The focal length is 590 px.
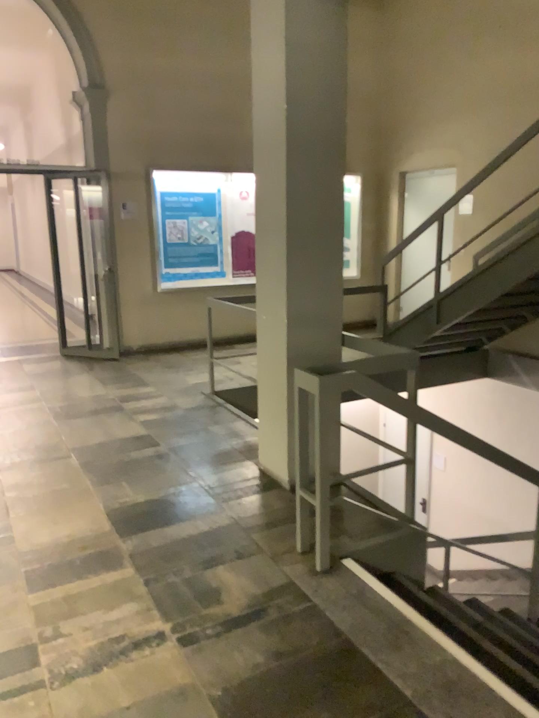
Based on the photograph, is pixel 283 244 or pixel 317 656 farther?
pixel 283 244

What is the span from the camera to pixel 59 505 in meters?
3.29

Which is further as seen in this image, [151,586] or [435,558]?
[435,558]

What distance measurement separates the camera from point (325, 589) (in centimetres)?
250

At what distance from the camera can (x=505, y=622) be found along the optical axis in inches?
110

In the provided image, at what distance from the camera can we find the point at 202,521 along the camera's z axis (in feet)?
10.1

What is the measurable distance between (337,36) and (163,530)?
2.70 metres

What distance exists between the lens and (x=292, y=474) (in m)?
3.33

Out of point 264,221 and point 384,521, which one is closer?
point 384,521

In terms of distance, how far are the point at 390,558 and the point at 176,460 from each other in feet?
5.22

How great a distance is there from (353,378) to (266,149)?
1333mm

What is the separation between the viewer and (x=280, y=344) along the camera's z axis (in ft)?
11.0

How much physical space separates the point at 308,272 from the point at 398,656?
6.36 feet

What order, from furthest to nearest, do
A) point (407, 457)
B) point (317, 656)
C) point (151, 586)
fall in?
point (407, 457) > point (151, 586) > point (317, 656)

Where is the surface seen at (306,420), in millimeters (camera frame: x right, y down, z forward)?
(179, 331, 2789)

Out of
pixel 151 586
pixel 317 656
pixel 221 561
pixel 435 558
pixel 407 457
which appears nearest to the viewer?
pixel 317 656

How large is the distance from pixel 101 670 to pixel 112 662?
1.9 inches

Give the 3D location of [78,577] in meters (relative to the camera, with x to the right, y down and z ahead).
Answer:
(-0.84, 1.00, 2.60)

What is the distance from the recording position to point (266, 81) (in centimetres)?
303

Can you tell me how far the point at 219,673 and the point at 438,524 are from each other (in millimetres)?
2265

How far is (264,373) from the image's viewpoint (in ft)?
11.5

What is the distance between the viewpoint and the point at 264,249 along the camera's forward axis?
326 cm

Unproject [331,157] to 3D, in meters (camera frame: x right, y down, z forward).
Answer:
(0.34, -1.05, 3.17)
